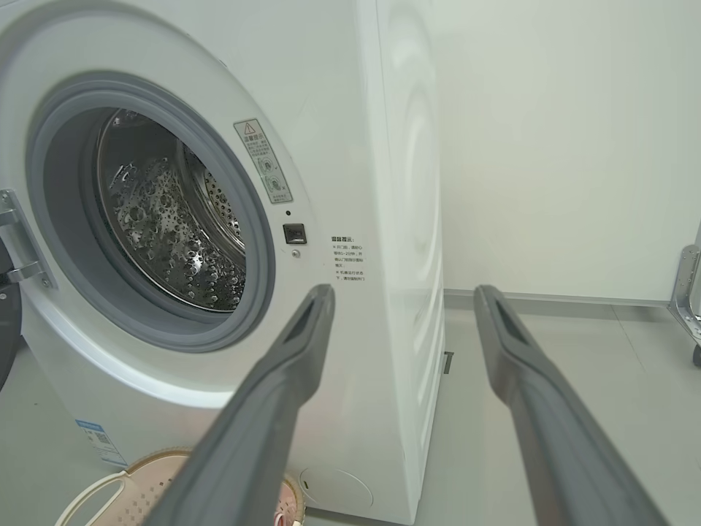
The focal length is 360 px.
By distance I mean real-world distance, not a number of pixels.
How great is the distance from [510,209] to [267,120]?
2.292ft

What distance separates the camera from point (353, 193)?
0.311 meters

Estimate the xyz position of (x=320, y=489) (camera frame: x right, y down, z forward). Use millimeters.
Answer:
(-45, 323, 493)

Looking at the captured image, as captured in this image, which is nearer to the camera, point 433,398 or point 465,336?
point 433,398

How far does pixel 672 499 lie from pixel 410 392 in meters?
0.453

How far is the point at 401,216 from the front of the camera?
38.3 centimetres

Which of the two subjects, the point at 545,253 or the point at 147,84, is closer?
the point at 147,84

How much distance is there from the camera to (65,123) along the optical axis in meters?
0.401

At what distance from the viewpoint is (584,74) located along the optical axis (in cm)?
70.5

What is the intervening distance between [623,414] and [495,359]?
74.8 cm

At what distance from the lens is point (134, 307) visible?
516 millimetres

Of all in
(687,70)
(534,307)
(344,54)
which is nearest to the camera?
(344,54)

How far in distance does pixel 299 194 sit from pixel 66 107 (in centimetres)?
25.7

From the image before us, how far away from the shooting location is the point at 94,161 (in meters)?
0.492

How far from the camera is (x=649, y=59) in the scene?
25.82 inches

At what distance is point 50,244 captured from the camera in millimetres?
478

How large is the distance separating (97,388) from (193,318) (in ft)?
0.609

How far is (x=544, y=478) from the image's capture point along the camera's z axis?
0.059m

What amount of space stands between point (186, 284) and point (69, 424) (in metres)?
0.507

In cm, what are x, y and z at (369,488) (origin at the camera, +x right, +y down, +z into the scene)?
(2.2, 30.5, 46.2)

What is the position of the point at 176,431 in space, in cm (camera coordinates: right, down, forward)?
(-25.7, 24.7, 53.1)

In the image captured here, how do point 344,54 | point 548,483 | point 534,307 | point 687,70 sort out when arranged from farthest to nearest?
point 534,307 → point 687,70 → point 344,54 → point 548,483

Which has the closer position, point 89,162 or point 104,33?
point 104,33
